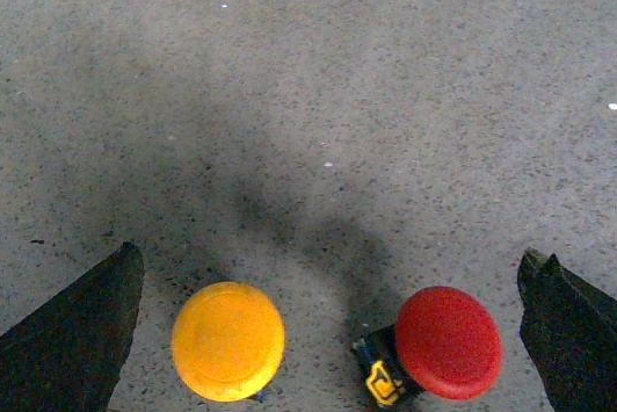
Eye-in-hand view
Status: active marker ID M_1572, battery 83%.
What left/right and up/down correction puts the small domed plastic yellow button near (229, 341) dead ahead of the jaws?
0.027 m left, 0.054 m down
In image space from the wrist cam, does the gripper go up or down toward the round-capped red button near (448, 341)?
down
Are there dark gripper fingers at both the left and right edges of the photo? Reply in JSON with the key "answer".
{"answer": "yes"}
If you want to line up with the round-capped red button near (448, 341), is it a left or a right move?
right
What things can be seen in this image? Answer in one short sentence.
An orange-yellow round-topped object, a red round-topped object with a black base, two dark gripper fingers and a speckled grey surface.
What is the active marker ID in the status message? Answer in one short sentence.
The active marker ID is M_1572.
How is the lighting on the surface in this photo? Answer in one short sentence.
The lighting is uneven, with a soft dark shadow across the middle of the grey surface.
